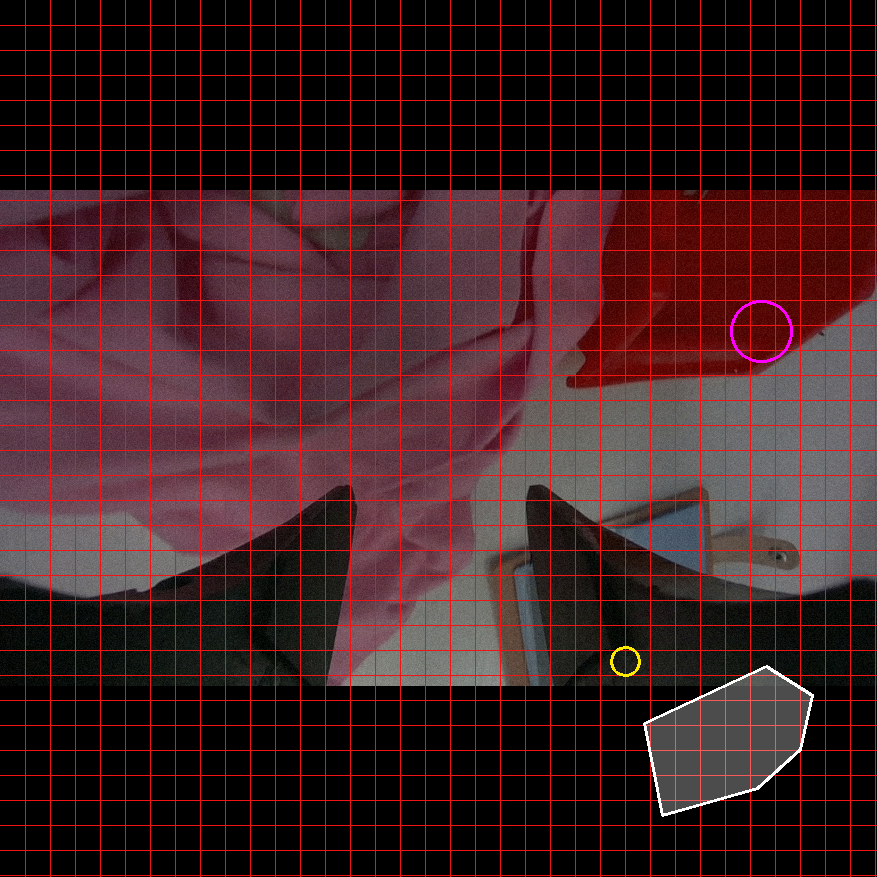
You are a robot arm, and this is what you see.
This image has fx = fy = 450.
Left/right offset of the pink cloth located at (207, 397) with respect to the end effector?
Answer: left by 8.4 cm
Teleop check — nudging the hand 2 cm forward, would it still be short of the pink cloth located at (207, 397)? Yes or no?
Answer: yes
